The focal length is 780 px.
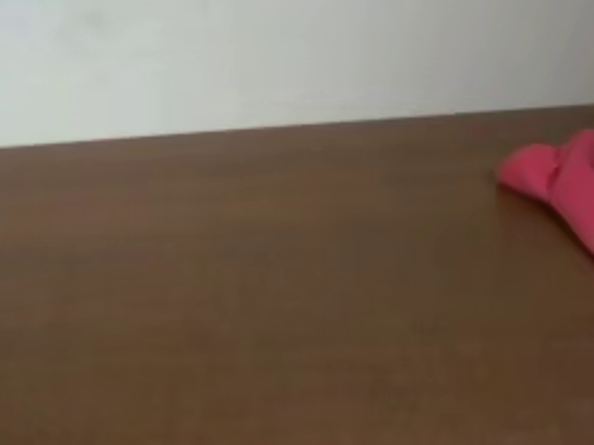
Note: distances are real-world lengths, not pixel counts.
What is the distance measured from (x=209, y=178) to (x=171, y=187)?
0.100ft

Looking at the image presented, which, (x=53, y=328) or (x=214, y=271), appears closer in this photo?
(x=53, y=328)

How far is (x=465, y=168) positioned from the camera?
0.570 meters

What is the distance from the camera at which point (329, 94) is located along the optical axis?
63.9 centimetres

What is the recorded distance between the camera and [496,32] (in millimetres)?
633

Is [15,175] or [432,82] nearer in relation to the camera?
[15,175]

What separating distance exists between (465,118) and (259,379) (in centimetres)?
34.7

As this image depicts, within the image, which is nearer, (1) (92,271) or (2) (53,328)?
(2) (53,328)

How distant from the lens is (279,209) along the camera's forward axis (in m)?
0.524

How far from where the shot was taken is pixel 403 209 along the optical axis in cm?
52.2

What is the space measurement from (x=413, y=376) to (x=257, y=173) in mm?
232

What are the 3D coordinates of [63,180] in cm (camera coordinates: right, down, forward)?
(-17.5, -3.2, 56.5)

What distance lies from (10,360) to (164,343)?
80 millimetres

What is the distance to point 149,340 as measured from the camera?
15.72 inches

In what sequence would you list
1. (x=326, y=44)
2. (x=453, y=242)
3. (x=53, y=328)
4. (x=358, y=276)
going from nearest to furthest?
(x=53, y=328) < (x=358, y=276) < (x=453, y=242) < (x=326, y=44)

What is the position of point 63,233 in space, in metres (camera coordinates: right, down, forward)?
(-0.154, 0.007, 0.497)

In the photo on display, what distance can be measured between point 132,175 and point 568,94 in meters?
0.352

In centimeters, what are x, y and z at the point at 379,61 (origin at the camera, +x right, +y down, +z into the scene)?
(6.2, -12.7, 63.2)

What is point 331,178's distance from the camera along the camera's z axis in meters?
0.562

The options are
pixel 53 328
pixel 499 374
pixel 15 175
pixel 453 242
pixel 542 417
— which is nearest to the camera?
pixel 542 417

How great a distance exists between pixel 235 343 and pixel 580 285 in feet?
0.612

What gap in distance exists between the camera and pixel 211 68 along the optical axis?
0.615m

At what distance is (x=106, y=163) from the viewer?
58.9 cm
